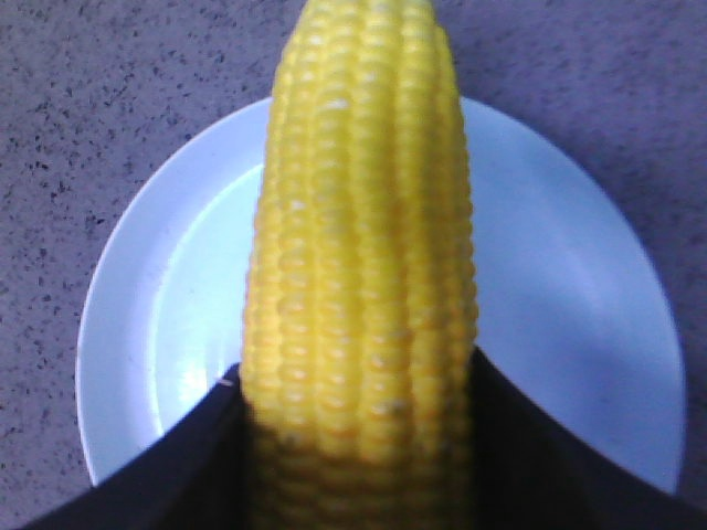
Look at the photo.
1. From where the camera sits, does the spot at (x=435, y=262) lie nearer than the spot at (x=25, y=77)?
yes
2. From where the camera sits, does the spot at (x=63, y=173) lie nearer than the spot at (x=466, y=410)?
no
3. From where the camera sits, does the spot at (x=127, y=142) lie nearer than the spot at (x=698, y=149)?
no
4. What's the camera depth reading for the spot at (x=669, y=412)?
15.4 cm
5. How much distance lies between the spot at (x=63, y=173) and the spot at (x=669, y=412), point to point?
22.1 cm
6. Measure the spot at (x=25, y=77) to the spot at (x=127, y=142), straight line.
5.4 cm
